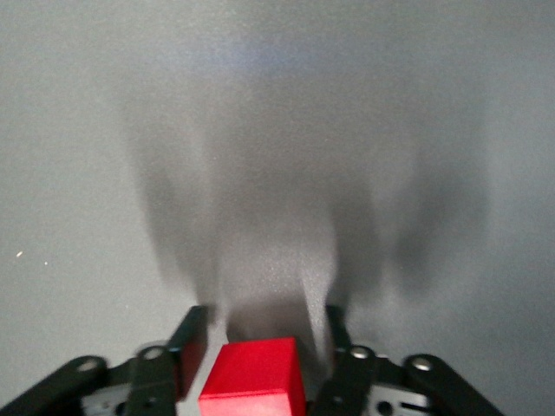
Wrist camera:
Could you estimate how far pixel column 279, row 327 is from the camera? The depth of pixel column 279, row 327 is 0.156 m.
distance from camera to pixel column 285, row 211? Seen from the camera, pixel column 285, row 211 lies at a depth of 0.142 m.
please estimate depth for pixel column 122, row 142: The camera's distance to pixel column 122, row 142 comes out to 0.139 m.
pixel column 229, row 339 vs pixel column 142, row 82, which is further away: Looking at pixel column 229, row 339 and pixel column 142, row 82, the one further back is pixel column 229, row 339.
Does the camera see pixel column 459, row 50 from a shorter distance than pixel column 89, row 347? Yes.
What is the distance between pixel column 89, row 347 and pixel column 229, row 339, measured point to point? The distance separating pixel column 89, row 347 and pixel column 229, row 339 is roughly 0.071 m.
